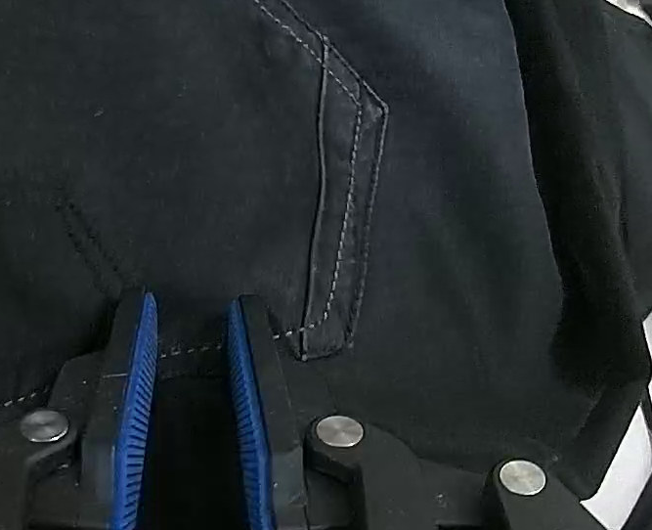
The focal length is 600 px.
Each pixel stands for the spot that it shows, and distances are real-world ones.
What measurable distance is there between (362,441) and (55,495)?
40 mm

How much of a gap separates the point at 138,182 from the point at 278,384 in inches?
2.06

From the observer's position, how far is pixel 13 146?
0.098 m

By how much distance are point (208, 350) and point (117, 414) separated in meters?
0.046

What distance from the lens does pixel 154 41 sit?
0.118m

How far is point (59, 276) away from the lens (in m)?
0.104

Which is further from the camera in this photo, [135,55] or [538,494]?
[135,55]

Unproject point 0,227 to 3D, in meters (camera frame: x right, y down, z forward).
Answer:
(-0.057, -0.006, 0.096)

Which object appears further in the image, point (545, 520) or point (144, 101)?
point (144, 101)

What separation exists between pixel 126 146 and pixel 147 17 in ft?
0.096

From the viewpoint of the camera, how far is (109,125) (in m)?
0.112

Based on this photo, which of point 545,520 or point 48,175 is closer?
point 545,520

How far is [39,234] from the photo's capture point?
4.00 inches

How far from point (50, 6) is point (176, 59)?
0.030 metres

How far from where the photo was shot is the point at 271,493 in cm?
7.3

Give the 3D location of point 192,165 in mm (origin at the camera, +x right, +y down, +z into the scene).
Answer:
(-28, -21, 125)

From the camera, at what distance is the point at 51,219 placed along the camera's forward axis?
0.339 feet

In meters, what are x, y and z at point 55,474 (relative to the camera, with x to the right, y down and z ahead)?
(-0.033, 0.028, 0.069)

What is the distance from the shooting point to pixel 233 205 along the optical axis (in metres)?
0.133

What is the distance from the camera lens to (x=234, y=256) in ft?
0.435
